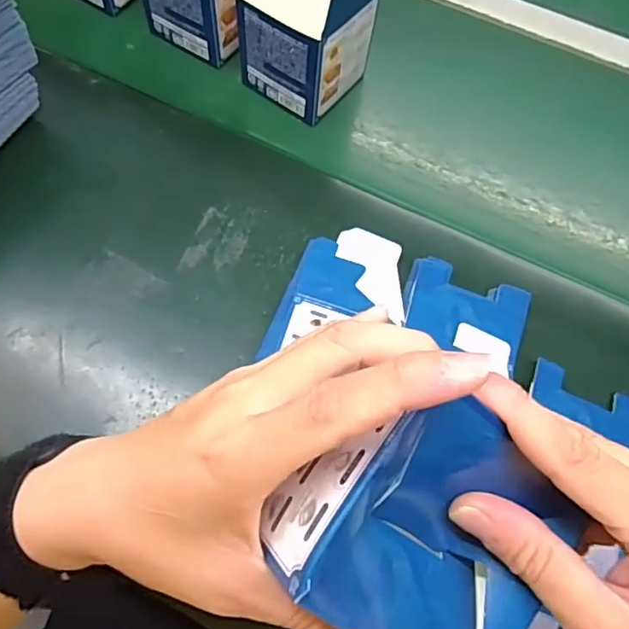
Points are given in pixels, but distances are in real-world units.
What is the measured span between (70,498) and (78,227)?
277 millimetres

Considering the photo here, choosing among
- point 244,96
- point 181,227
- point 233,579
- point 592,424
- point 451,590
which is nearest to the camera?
point 233,579

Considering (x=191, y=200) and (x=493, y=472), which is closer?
(x=493, y=472)

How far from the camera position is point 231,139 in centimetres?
46.1

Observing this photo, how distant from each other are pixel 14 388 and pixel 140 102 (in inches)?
9.91

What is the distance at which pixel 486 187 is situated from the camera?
1.519ft

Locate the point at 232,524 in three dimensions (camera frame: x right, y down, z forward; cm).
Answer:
(-2.5, 6.4, 18.0)

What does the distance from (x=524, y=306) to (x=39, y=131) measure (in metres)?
0.406

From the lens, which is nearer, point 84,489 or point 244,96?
point 84,489

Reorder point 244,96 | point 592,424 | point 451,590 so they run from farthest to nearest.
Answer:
point 244,96 > point 592,424 > point 451,590

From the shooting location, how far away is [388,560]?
19.9cm

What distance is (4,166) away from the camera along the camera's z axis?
43.6cm

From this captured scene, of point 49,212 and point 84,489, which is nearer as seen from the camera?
point 84,489

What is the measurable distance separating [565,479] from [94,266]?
0.351 metres

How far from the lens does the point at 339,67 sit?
442 mm

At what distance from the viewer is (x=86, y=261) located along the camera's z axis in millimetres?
419

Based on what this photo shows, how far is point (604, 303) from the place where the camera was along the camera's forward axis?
430 millimetres

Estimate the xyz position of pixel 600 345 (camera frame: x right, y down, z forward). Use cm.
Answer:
(21.6, 2.1, 43.2)

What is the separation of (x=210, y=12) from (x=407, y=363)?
1.327 ft

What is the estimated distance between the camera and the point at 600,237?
1.493 ft

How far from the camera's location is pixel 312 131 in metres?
0.475

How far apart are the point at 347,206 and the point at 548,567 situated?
30.3 cm

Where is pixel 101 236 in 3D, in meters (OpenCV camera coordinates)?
(-0.164, -0.061, 0.428)
